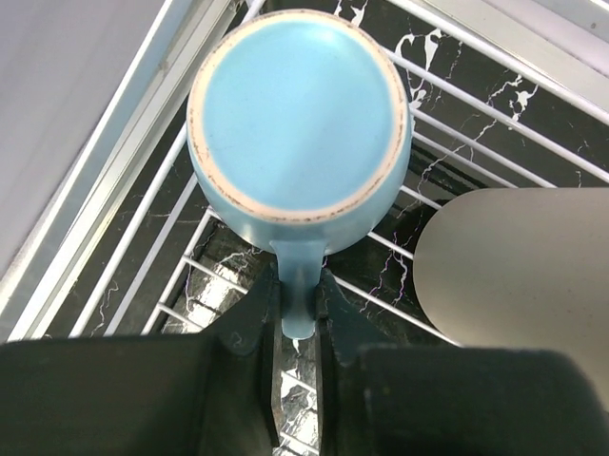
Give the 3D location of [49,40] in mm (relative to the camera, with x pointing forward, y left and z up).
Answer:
(196, 137, 102)

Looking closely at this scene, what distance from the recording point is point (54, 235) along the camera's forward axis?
0.370 ft

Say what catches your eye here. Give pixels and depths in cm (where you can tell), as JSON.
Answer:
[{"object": "upside-down pale blue mug", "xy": [300, 123], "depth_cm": 9.7}, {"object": "rack wires", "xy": [482, 106]}]

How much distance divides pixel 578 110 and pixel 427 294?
16.1 centimetres

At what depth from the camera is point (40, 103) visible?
0.213 metres

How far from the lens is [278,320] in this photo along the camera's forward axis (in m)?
0.125

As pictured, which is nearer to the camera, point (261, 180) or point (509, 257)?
point (261, 180)

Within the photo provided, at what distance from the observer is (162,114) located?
0.746 ft

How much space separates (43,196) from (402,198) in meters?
0.248

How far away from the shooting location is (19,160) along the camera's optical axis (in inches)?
8.80

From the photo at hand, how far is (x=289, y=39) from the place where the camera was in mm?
99

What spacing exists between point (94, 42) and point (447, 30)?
8.55 inches

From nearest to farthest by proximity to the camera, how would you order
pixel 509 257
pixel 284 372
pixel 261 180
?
pixel 261 180, pixel 509 257, pixel 284 372

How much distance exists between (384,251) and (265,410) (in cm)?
14.9

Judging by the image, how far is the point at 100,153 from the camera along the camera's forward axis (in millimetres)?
112

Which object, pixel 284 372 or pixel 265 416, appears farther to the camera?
pixel 284 372

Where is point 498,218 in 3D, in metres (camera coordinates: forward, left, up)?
(0.143, -0.075, 0.005)

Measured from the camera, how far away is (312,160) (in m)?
0.096
